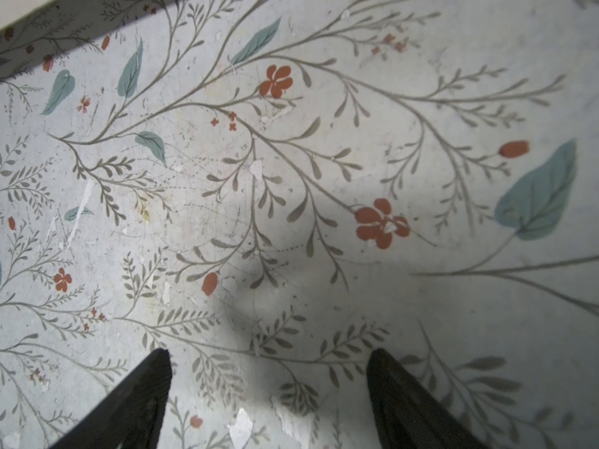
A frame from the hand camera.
[request] Compare the depth of the spot at x=103, y=291 and the spot at x=320, y=350. Which is farther?
[A] the spot at x=320, y=350
[B] the spot at x=103, y=291
[reply] B
[request] Tell me the distance from the camera to the floral counter @ x=195, y=175.
[A] 0.263m
[B] 0.056m
[C] 0.121m
[D] 0.026m
[reply] C
[request] If I'm looking through this camera, how far away is the spot at x=375, y=327?
[A] 0.102m
[B] 0.147m
[C] 0.071m
[D] 0.049m
[reply] A
[request] What's the distance from my viewpoint to the spot at x=522, y=121?
[A] 0.140m
[B] 0.066m
[C] 0.046m
[D] 0.096m
[reply] D
[request] For the spot at x=458, y=250 and the spot at x=122, y=158, which is farther from the camera?
[A] the spot at x=458, y=250
[B] the spot at x=122, y=158
[reply] B
[request] depth from camera for the spot at x=235, y=379
[A] 0.112m
[B] 0.052m
[reply] A
